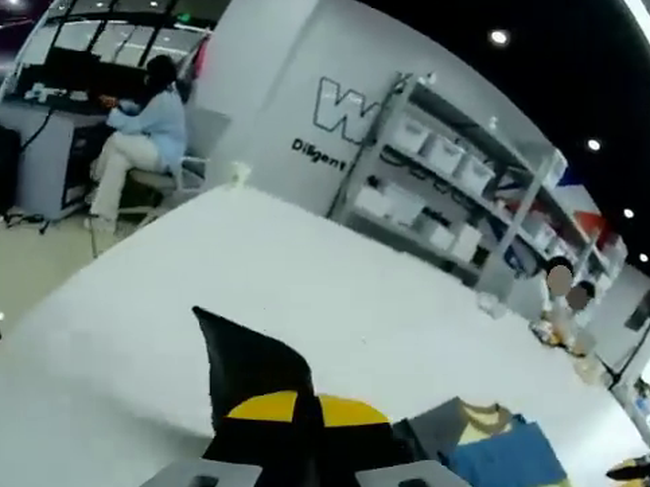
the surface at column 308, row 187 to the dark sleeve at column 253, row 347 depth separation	2.478 m
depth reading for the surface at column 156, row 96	1.385 m
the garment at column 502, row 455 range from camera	0.263 m
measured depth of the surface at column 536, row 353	0.809 m
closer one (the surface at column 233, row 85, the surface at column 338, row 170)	the surface at column 233, row 85
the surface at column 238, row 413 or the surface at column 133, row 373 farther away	the surface at column 133, row 373
